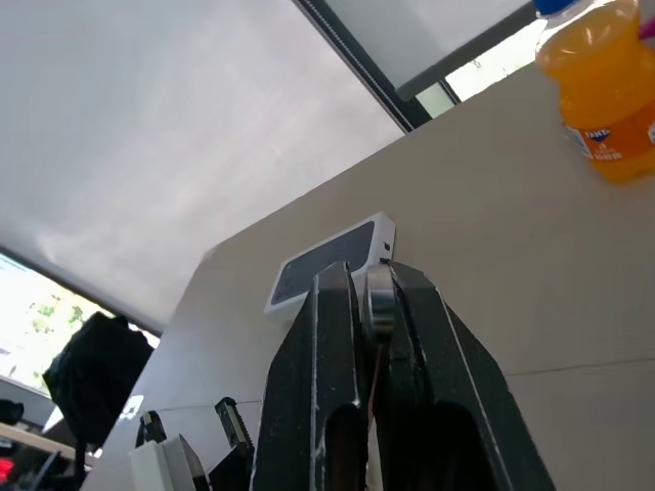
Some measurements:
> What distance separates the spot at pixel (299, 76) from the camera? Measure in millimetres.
777
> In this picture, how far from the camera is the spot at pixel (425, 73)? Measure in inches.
28.7
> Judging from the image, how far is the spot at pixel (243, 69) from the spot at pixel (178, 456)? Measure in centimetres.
74.1
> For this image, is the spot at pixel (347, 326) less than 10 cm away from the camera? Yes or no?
Yes
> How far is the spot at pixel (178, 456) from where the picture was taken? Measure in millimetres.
203
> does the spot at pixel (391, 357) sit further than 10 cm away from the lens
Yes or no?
No
